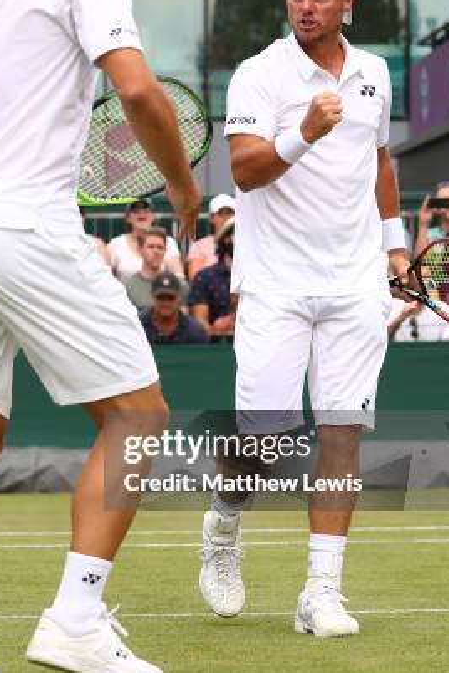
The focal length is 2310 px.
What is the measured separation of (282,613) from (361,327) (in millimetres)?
1148

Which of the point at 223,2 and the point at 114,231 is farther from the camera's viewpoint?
the point at 223,2

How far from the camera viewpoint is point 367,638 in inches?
294

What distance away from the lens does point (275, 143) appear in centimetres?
758

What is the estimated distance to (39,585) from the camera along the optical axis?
371 inches

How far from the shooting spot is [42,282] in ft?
19.7

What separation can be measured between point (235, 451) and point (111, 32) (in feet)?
8.78

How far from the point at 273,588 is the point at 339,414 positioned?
154 cm

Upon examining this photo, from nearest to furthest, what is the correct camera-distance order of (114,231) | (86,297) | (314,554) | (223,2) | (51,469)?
(86,297)
(314,554)
(51,469)
(114,231)
(223,2)

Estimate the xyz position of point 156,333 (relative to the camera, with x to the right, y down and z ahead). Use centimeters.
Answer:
(-45, -2, 1530)

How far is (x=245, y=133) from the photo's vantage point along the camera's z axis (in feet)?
25.6

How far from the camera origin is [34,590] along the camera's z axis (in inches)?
363

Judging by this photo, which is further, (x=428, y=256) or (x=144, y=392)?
(x=428, y=256)

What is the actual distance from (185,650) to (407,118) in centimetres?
2528

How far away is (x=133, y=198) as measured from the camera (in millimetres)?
8058

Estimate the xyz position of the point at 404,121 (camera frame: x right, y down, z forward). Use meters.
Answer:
(2.50, -2.99, 32.15)

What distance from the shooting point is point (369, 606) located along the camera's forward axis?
8478mm

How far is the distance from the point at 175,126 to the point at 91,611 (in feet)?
4.24

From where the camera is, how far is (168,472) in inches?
444

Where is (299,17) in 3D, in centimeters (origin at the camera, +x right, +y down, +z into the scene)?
(26, -109, 791)

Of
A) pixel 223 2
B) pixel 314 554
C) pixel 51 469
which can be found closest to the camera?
pixel 314 554

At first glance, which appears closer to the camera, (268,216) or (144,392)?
(144,392)

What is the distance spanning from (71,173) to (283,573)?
4033 millimetres
